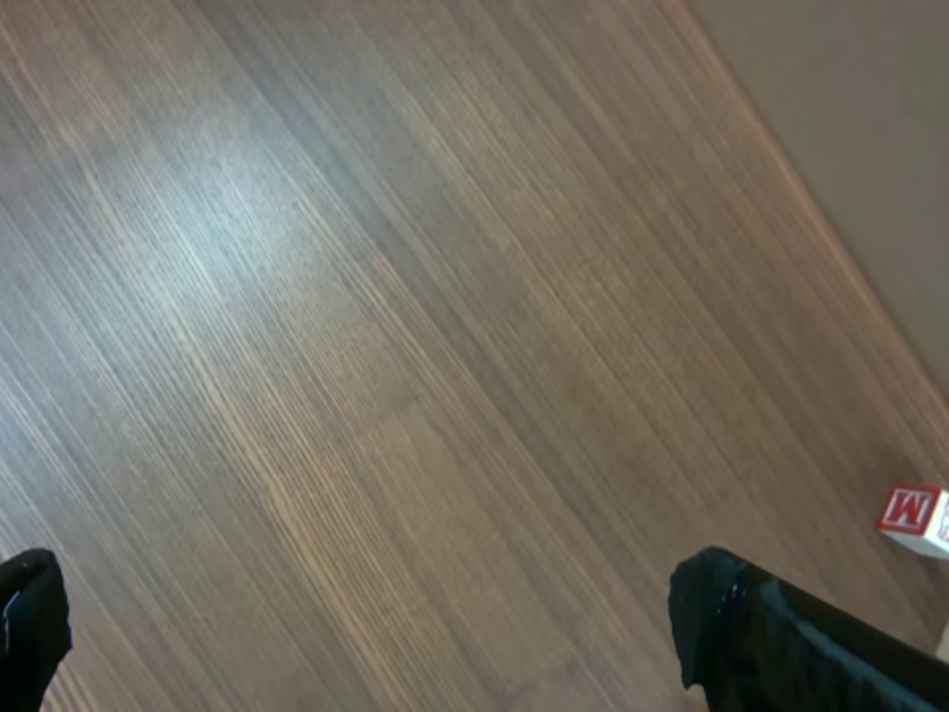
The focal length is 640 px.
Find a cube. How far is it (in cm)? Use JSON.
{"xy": [930, 521], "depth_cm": 34.8}
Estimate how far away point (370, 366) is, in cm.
35.4
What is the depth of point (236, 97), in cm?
36.4
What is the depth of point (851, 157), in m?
0.41
